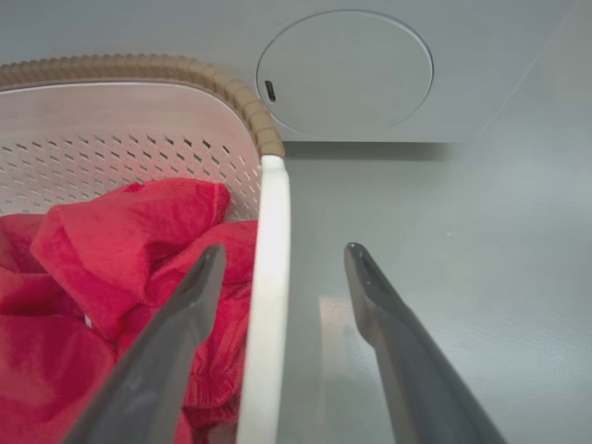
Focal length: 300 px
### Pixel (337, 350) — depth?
21.3 cm

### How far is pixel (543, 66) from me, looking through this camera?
28.9 cm

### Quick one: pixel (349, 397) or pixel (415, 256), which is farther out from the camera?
Pixel (415, 256)

